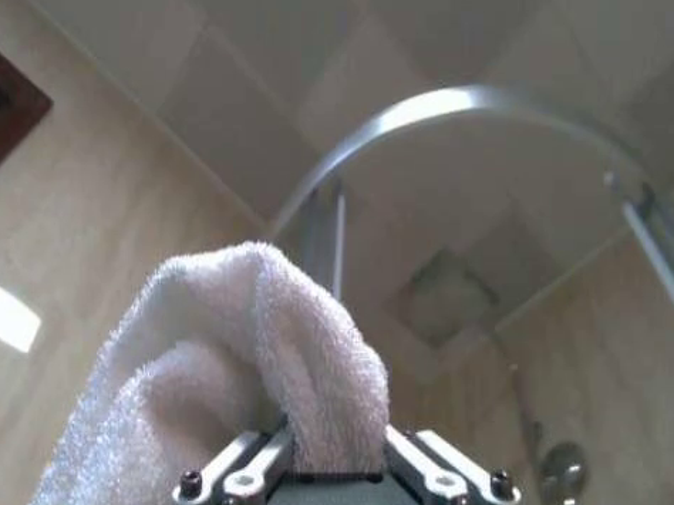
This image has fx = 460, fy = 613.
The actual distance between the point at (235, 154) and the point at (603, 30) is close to 99 cm.
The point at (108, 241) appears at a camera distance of 105 cm.
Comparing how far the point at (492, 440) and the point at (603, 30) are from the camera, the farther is the point at (492, 440).
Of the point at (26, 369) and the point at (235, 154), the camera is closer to the point at (26, 369).
